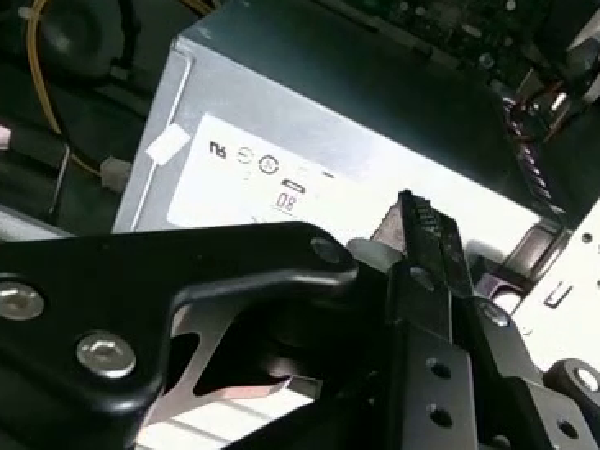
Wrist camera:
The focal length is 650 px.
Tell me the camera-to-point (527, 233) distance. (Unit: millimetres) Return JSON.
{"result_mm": 216}
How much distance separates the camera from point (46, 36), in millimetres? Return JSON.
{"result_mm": 365}
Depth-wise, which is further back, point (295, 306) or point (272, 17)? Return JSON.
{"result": "point (272, 17)"}
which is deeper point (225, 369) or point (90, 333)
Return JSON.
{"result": "point (225, 369)"}
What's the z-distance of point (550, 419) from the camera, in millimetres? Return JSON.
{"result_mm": 90}
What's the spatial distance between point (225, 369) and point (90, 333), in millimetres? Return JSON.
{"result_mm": 34}
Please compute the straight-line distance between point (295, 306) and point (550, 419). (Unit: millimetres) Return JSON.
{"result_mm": 45}
